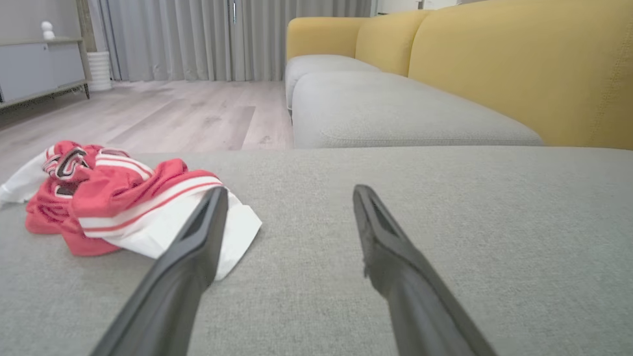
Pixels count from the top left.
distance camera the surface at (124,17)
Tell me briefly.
The depth of the surface at (124,17) is 327.2cm.
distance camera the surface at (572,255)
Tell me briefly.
The depth of the surface at (572,255) is 28.1cm.
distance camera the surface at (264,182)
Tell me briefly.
The depth of the surface at (264,182) is 37.6cm.
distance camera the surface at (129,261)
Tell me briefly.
The depth of the surface at (129,261) is 24.8cm.
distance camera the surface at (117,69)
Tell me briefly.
The depth of the surface at (117,69) is 347.2cm.
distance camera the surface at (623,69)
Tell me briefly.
The depth of the surface at (623,69) is 67.2cm.
